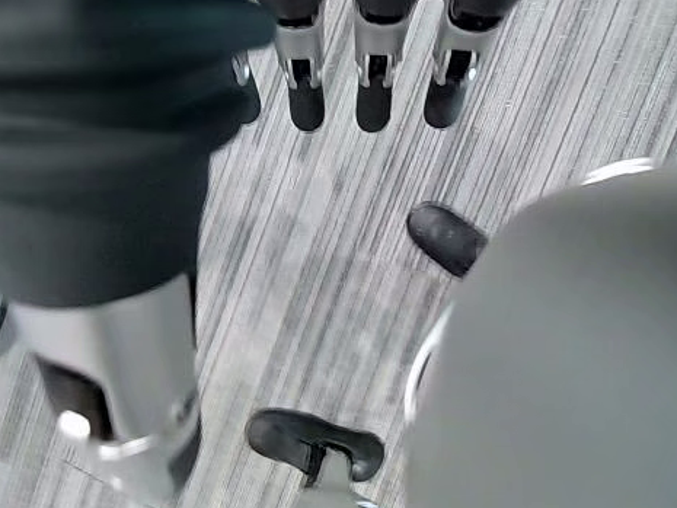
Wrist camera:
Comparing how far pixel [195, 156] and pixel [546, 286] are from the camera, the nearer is pixel [195, 156].
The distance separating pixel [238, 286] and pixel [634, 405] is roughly 544 millimeters.
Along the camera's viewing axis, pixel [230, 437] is 608 millimeters out.
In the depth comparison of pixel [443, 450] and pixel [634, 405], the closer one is pixel [634, 405].
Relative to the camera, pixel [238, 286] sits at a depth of 603 millimeters.
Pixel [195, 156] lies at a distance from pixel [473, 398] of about 97 millimeters.
